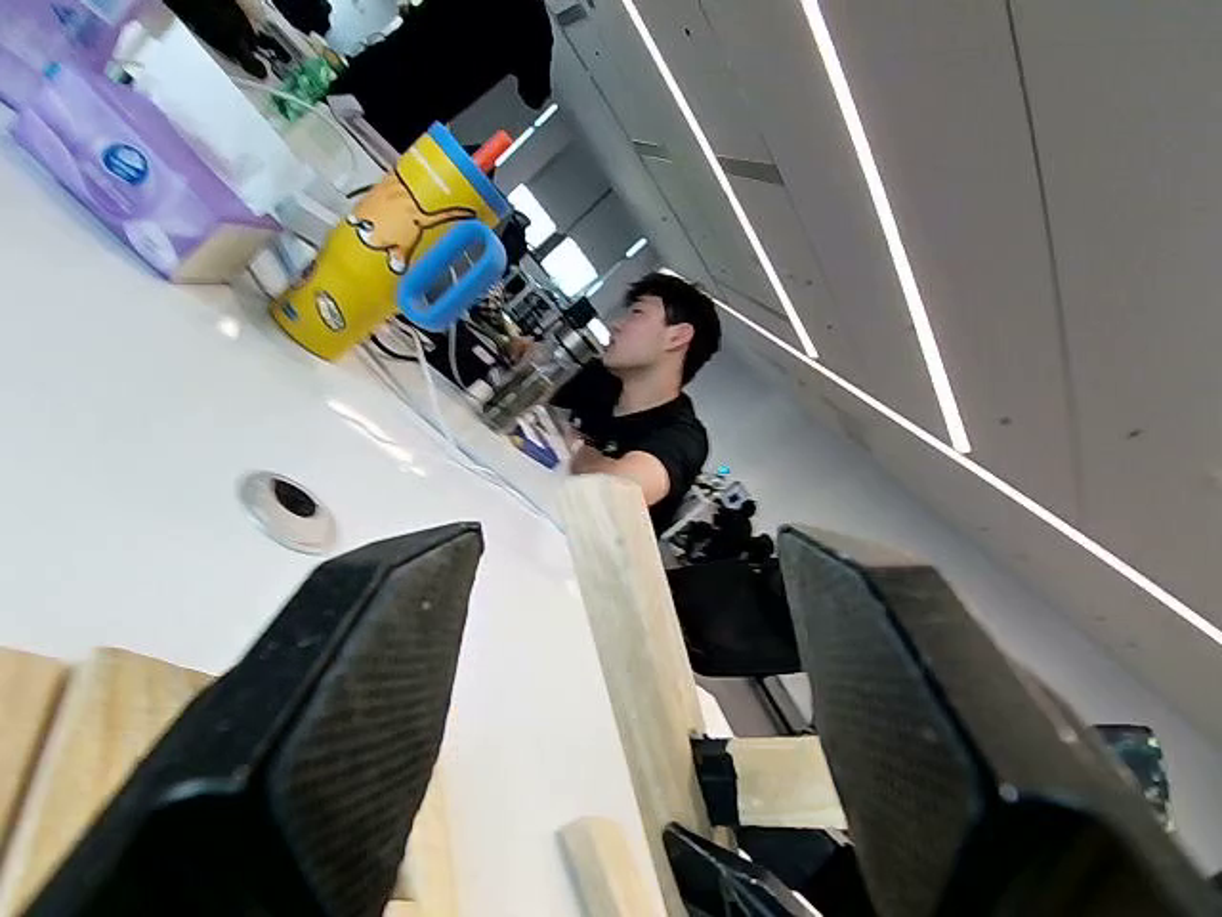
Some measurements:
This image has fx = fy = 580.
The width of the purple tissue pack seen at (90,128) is 0.08 m.
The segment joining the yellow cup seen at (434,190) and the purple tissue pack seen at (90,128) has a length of 0.21 m.
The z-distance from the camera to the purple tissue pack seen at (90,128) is 0.34 m.
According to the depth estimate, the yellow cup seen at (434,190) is 0.45 m from the camera.
